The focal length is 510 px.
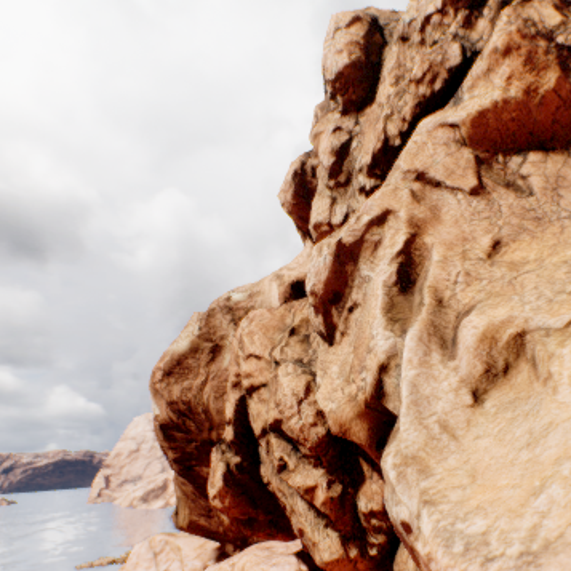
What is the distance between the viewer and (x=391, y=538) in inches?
488

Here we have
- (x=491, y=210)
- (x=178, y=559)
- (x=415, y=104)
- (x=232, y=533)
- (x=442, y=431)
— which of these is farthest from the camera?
(x=178, y=559)

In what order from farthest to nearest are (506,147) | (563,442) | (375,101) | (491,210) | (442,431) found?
(375,101)
(506,147)
(491,210)
(442,431)
(563,442)

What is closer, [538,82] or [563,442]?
[563,442]

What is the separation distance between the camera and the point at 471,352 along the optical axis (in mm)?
8627

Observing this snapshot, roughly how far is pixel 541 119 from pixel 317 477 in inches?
447

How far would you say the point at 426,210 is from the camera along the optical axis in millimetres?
12444

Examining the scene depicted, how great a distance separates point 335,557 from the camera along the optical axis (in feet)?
41.8

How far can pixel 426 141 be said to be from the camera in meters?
13.9

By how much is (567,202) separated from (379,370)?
6.47 meters

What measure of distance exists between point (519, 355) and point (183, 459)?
25.5 m

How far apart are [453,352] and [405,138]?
9.12 metres

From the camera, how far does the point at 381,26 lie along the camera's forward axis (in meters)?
19.5

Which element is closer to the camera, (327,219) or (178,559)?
(327,219)

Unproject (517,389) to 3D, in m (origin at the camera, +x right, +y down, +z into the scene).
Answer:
(3.94, 1.77, 8.11)

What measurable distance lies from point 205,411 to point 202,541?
16.4 meters

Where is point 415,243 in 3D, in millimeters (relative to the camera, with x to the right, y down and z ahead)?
(2995, -905, 11567)

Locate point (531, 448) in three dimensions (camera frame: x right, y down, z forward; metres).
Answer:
(3.53, 2.34, 6.72)

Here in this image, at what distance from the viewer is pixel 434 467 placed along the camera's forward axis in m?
7.23

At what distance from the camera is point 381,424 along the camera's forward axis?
10.8 metres

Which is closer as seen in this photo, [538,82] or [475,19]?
[538,82]

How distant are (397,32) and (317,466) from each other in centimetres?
1434

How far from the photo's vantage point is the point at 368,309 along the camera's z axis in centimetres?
1162
